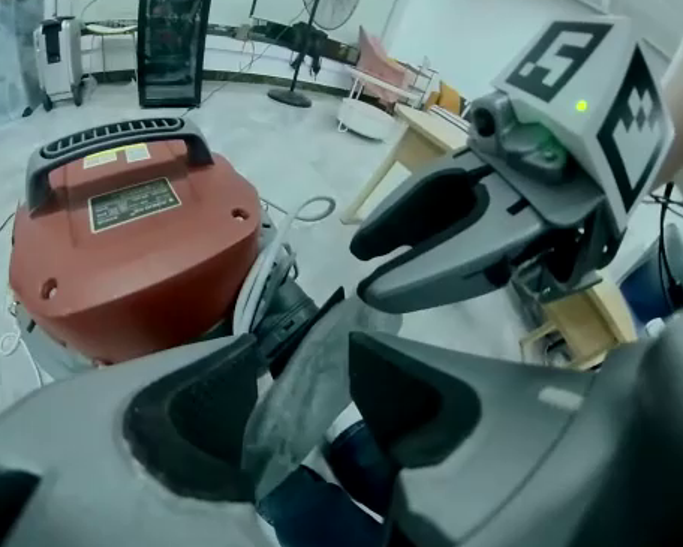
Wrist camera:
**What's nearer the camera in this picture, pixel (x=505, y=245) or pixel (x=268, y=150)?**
pixel (x=505, y=245)

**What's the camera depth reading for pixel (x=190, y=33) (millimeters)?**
598

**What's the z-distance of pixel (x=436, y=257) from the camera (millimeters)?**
107

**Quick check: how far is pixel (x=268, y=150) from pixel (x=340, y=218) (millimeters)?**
539

